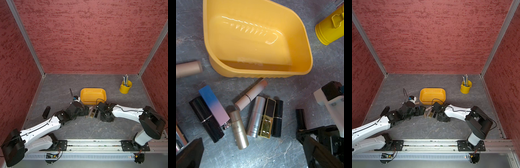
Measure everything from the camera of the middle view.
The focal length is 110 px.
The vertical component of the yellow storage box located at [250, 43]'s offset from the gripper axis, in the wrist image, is 0.051 metres up.
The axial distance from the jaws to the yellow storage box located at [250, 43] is 0.220 metres.
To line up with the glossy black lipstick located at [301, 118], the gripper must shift right.
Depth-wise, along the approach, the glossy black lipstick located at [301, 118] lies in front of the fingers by 0.144 metres.
